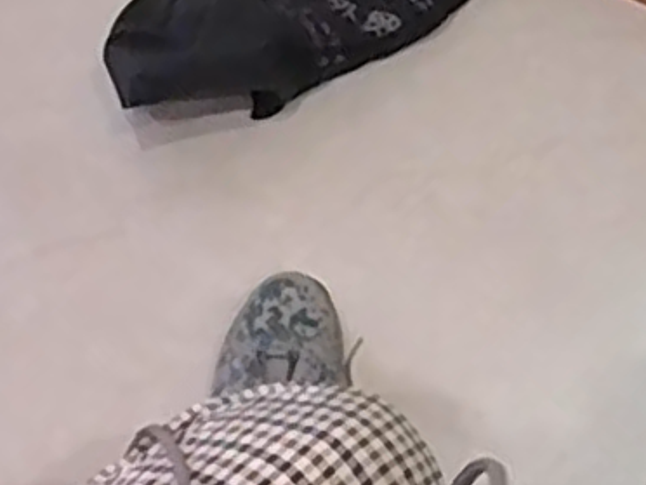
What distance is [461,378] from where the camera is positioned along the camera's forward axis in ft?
2.848

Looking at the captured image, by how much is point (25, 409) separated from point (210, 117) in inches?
12.61

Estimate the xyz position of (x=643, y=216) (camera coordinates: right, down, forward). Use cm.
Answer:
(28.9, -2.4, 93.4)

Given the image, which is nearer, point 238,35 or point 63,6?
point 238,35

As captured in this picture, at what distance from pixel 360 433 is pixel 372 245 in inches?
19.76

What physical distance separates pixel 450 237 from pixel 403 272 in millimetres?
55

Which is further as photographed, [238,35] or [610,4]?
[610,4]

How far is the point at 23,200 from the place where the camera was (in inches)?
37.35

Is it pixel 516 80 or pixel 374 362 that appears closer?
pixel 374 362

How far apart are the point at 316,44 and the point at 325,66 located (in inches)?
2.10

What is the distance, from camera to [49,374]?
2.903ft

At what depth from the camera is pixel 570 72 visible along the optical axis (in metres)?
1.003

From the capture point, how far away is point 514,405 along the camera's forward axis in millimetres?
856

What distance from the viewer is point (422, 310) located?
89.3 cm

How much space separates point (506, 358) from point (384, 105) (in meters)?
0.273

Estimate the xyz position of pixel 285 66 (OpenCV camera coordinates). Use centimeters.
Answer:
(-3.4, -16.2, 94.2)

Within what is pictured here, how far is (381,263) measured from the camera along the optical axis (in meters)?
0.911

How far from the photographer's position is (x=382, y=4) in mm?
977

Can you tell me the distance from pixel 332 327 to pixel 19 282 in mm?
296

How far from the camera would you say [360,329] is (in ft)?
2.888

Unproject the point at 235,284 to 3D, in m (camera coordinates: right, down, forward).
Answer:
(-0.077, 0.037, 0.911)
